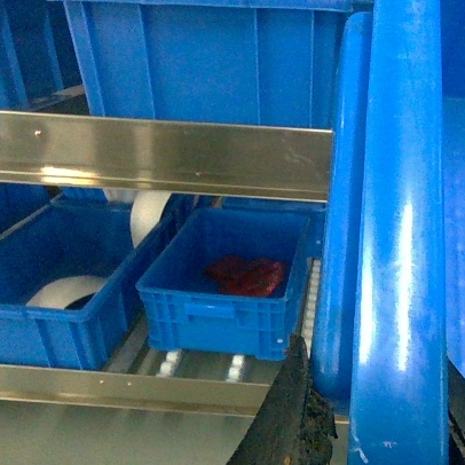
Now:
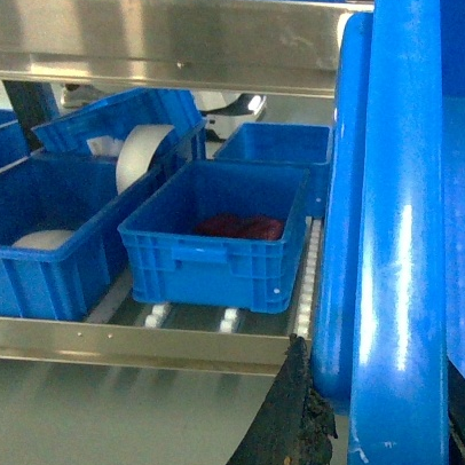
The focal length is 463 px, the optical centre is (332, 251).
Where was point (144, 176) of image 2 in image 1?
[157, 226]
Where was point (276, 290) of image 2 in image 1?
[279, 340]
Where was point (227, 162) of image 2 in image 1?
[233, 208]
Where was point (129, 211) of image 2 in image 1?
[146, 265]
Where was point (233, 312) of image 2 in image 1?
[240, 358]
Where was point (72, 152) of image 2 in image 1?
[89, 199]
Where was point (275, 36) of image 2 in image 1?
[280, 159]
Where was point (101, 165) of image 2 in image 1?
[116, 212]
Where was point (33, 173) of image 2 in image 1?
[54, 219]
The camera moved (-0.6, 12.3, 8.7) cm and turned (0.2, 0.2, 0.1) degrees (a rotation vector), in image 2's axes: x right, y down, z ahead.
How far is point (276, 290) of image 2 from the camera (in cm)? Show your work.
Match in image 1: (279, 340)
Lens distortion: small
Without the rotation = (279, 340) rotated by (-0.2, -0.2, -0.1) degrees = (277, 342)
Disparity in y = 342 - 290 = 52 px
Pixels from centre = 342 - 251 = 91 px
Depth = (focal length * move down - pixels from centre * move ahead) / disparity = (463 * 12.3 - 91 * 8.7) / 52 = (5694.9 - 791.7) / 52 = 4903.2 / 52 = 94.3 cm
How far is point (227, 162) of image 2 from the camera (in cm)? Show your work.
Match in image 1: (233, 208)
Lens distortion: small
Without the rotation = (233, 208) rotated by (-0.2, -0.2, -0.1) degrees = (231, 210)
Disparity in y = 210 - 162 = 48 px
Pixels from centre = 210 - 251 = -41 px
Depth = (focal length * move down - pixels from centre * move ahead) / disparity = (463 * 12.3 - (-41) * 8.7) / 48 = (5694.9 - (-356.7)) / 48 = 6051.6 / 48 = 126.1 cm
